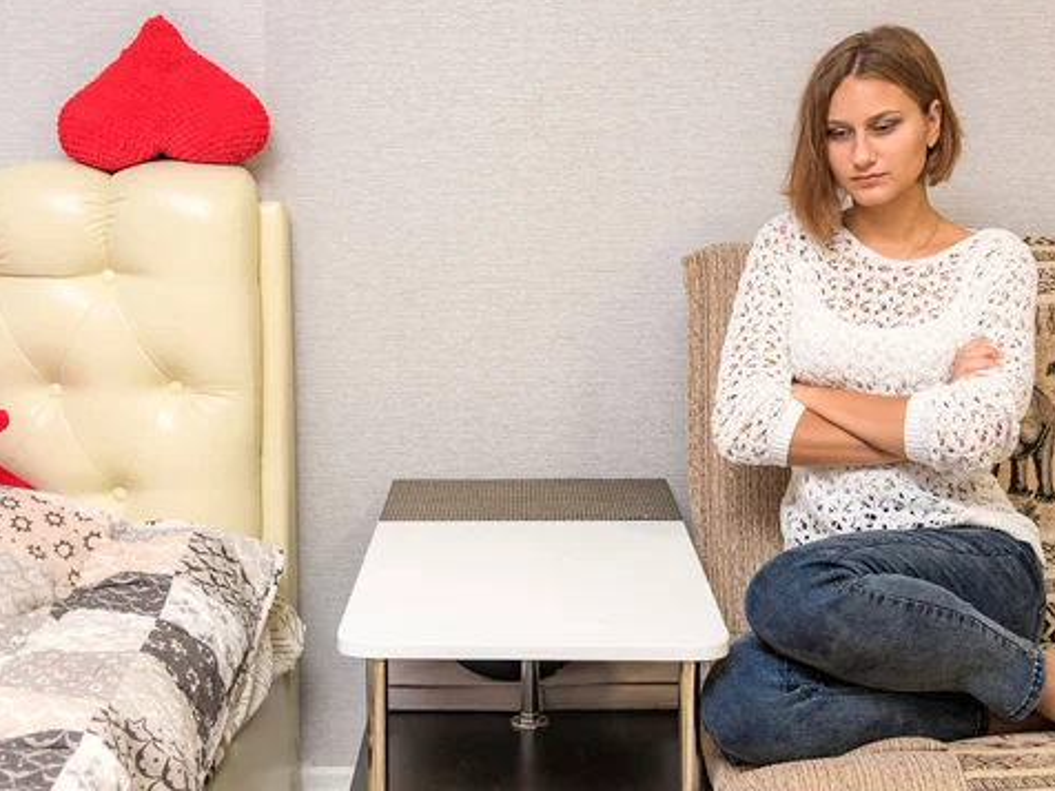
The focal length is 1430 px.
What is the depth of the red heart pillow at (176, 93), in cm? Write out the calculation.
Edge pixels: (57, 114), (269, 115)
True size ≈ 32.2 cm
Size in the image = sqrt((269 - 57)^2 + (115 - 114)^2) = 212 px
Distance from the camera = focal length * true size / size in the image = 1430 * 32.2 / 212 = 217.2 cm
